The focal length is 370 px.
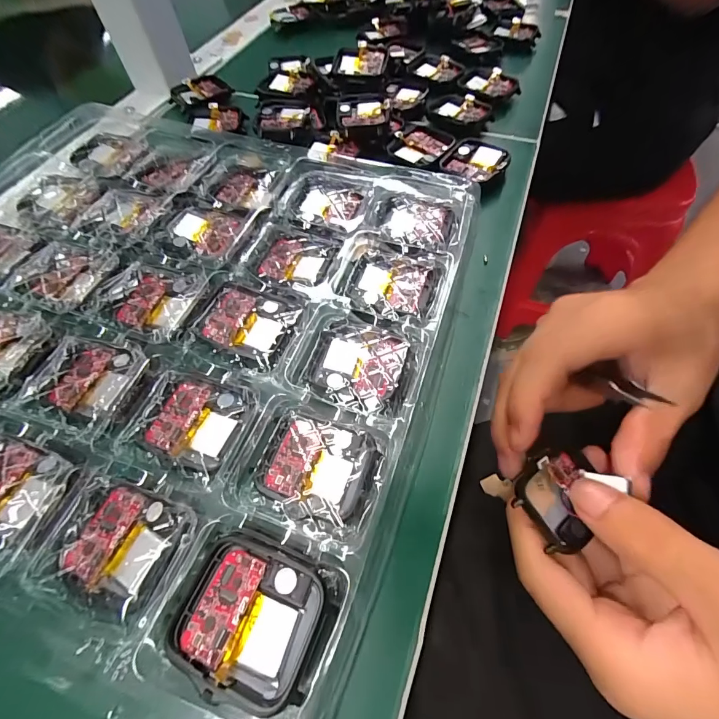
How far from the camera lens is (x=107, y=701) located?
0.355ft

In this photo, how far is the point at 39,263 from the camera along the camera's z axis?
0.199 metres

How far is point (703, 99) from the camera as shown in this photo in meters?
0.572

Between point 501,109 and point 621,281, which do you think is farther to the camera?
point 621,281

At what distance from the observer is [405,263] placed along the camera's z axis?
0.649 ft

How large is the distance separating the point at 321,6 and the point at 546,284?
961 millimetres

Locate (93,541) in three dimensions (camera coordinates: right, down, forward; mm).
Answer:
(-99, 67, 139)

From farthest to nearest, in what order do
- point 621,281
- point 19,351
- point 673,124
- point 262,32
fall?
point 621,281
point 673,124
point 262,32
point 19,351

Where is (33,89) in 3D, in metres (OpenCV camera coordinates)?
(-0.750, -0.621, 0.858)

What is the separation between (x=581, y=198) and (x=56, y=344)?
838mm

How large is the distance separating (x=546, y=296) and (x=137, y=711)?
121.5 centimetres

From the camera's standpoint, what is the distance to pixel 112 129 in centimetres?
26.4

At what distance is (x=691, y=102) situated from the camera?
0.569m

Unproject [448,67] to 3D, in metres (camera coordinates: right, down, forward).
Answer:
(0.076, -0.248, 0.317)

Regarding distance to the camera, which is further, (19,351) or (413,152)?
(413,152)

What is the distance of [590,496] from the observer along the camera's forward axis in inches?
6.21

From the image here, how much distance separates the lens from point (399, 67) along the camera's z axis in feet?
1.044

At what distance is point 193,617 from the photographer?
0.117 metres

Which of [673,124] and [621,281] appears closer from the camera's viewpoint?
[673,124]

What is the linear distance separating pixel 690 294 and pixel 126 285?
0.295 meters

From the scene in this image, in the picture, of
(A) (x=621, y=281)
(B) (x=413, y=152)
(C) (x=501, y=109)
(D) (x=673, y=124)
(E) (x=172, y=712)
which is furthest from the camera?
(A) (x=621, y=281)

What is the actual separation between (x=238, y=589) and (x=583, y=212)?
0.865m

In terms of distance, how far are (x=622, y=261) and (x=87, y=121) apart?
121.1cm
